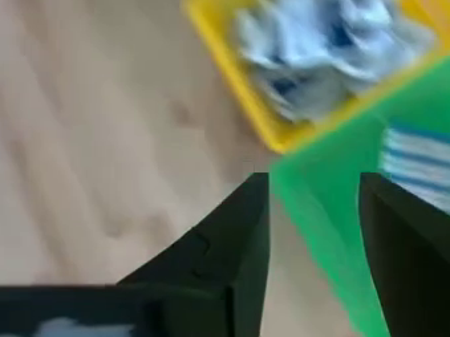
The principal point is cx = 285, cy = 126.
> If the gripper's fingertips are the origin and the axes are the camera's (x right, y down, z forward), what are the blue-striped packet's coordinates in inches?
3.4, 0.6, 6.9
